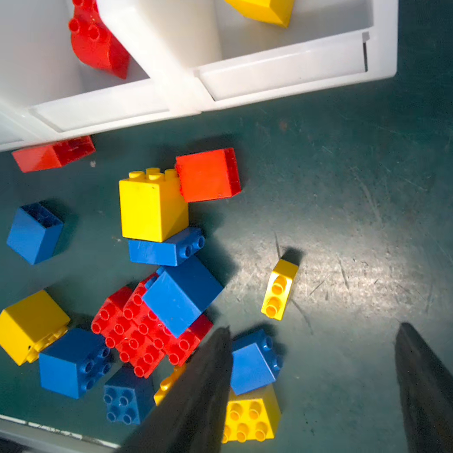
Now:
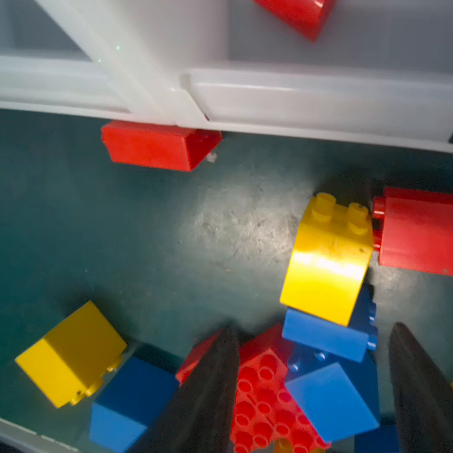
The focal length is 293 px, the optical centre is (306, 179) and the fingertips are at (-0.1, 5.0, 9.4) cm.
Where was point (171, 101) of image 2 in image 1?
[34, 126]
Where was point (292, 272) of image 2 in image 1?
[123, 212]
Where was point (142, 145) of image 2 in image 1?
[35, 158]
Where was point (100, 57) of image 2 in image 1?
out of view
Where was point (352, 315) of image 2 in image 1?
[166, 234]
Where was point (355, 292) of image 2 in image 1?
[159, 216]
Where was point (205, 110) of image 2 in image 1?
[54, 127]
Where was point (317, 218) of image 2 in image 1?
[132, 176]
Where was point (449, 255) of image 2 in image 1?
[223, 184]
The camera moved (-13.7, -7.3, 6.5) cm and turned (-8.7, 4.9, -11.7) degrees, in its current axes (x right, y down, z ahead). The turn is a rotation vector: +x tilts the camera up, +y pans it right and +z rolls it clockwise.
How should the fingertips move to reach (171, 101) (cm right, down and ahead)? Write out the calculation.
In image 1: (34, 126)
Lens distortion: small
Without the rotation = (34, 126) rotated by (8.7, -4.9, 11.7) degrees = (-11, 5)
Disparity in x = -11 - 171 = -182 px
Pixels from centre = -11 - 306 = -317 px
Depth = (focal length × move right - pixels from centre × move ahead) / disparity = (293 × (-13.7) - (-317) × 6.5) / (-182) = (-4014.1 - (-2060.5)) / (-182) = -1953.6 / (-182) = 10.7 cm
Right of the camera ≈ -4.9 cm
Down from the camera ≈ -2.7 cm
From the fingertips = (right, down, depth) - fingertips = (-4.9, -2.7, 10.7) - (-0.1, 5.0, 9.4) = (-4.8, -7.7, 1.3) cm
Between the fingers? no
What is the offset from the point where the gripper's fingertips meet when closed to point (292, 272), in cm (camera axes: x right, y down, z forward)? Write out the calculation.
In image 1: (123, 212)
Lens distortion: small
Without the rotation = (123, 212) rotated by (8.7, -4.9, 11.7) degrees = (87, 125)
Disparity in x = 87 - 292 = -205 px
Pixels from centre = 87 - 306 = -219 px
Depth = (focal length × move right - pixels from centre × move ahead) / disparity = (293 × (-13.7) - (-219) × 6.5) / (-205) = (-4014.1 - (-1423.5)) / (-205) = -2590.6 / (-205) = 12.6 cm
Right of the camera ≈ -0.6 cm
Down from the camera ≈ 3.7 cm
From the fingertips = (right, down, depth) - fingertips = (-0.6, 3.7, 12.6) - (-0.1, 5.0, 9.4) = (-0.5, -1.3, 3.2) cm
Between the fingers? no
